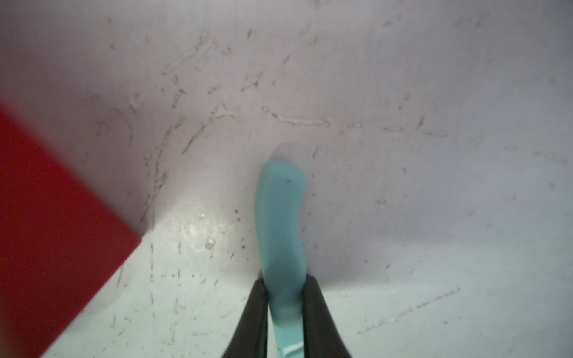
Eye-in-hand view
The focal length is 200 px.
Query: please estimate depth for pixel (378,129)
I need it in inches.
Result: Around 2.9 inches.
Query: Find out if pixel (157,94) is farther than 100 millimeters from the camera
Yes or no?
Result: No
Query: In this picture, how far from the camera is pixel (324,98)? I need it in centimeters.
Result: About 6.9 centimeters.
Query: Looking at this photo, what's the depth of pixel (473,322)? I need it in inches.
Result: The depth is 4.1 inches.
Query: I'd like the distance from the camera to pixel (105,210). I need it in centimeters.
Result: It's roughly 7.7 centimeters from the lens.
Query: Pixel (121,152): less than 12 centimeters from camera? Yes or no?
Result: Yes
